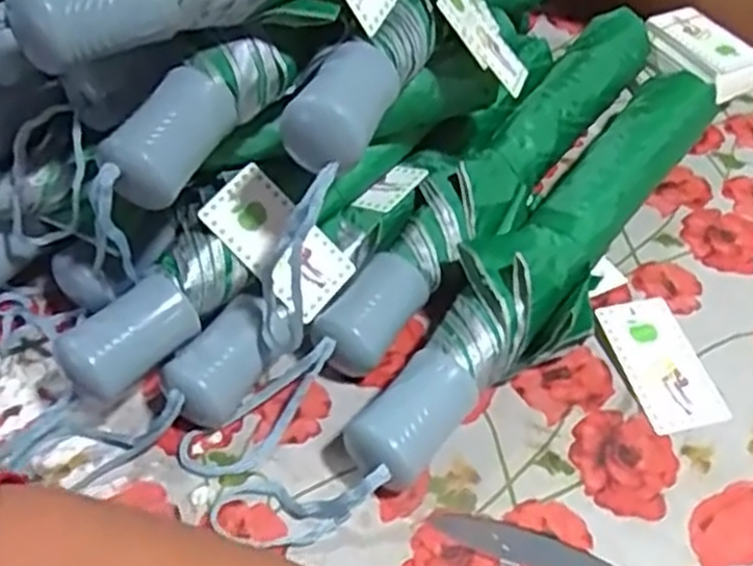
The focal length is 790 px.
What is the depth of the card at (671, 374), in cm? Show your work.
Endpoints: (628, 302), (696, 428)
Physical size ~ 7.3 cm
Apparent size = sqrt((696 - 628)**2 + (428 - 302)**2) = 143 px
Distance from the camera = focal length * physical size / apparent size = 790 * 7.3 / 143 = 40.3 cm
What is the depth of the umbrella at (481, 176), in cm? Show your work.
Endpoints: (316, 341), (641, 21)
Physical size ~ 27.3 cm
Apparent size = sqrt((641 - 316)**2 + (341 - 21)**2) = 456 px
Distance from the camera = focal length * physical size / apparent size = 790 * 27.3 / 456 = 47.3 cm
